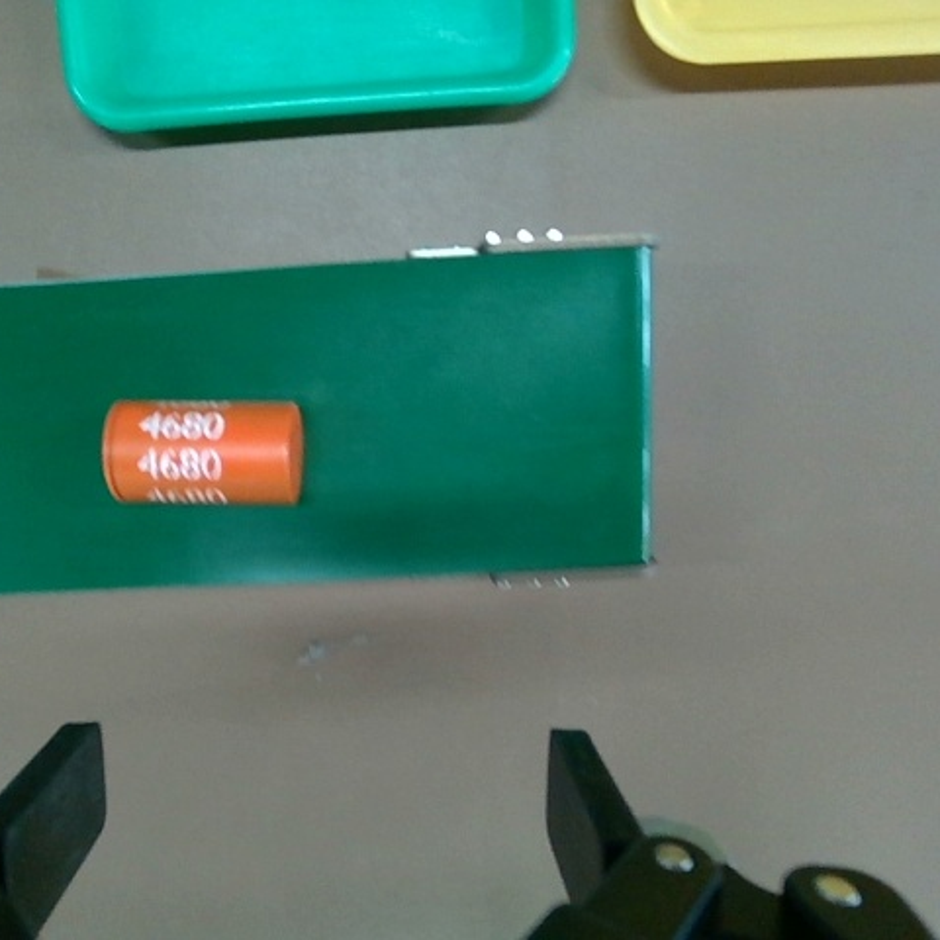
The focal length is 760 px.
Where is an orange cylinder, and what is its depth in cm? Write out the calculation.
Location: (171, 451)
Edges: (102, 453), (302, 453)
Size in pixels = 302 − 102 = 200 px
Actual size ≈ 8.8 cm
Distance = focal length × actual size / size in pixels = 760 × 8.8 / 200 = 33.4 cm
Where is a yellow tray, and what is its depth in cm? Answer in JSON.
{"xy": [698, 30], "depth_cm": 38.3}
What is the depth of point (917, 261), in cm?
40.4
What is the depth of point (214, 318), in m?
0.347
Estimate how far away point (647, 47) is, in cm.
39.0
